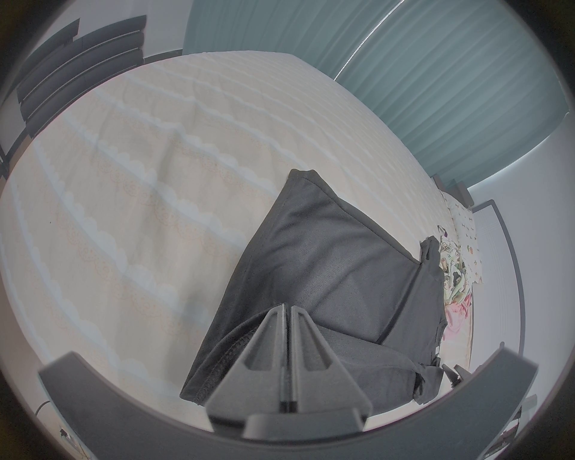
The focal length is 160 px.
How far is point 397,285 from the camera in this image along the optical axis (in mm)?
230

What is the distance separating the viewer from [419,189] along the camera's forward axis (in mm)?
561

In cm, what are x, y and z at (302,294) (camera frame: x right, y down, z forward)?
(1.6, 6.6, 15.3)

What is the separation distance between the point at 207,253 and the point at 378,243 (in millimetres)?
251

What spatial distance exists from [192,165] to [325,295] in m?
0.21

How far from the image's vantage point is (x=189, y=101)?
0.609 feet

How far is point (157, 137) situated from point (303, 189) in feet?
0.67

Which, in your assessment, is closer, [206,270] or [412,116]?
[206,270]

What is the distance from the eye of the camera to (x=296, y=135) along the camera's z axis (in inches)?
10.33

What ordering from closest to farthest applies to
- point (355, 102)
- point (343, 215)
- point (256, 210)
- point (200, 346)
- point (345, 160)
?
point (200, 346), point (256, 210), point (343, 215), point (345, 160), point (355, 102)

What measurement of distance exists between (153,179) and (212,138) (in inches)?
3.80

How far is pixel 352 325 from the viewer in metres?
0.17

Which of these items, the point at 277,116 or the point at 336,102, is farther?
the point at 336,102

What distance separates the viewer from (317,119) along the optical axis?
334mm

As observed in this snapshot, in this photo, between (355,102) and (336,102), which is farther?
(355,102)

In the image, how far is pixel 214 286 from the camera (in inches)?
5.03

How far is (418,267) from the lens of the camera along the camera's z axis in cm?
28.6

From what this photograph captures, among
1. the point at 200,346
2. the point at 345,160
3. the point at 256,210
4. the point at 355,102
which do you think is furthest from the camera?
the point at 355,102

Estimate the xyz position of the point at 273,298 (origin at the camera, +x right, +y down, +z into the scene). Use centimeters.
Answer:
(-1.2, 6.4, 14.0)

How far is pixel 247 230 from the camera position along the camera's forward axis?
0.16 meters

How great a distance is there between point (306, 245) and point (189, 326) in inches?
5.56

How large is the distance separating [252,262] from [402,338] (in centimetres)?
28.0

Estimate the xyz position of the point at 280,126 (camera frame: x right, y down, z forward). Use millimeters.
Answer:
(-12, -191, 252)
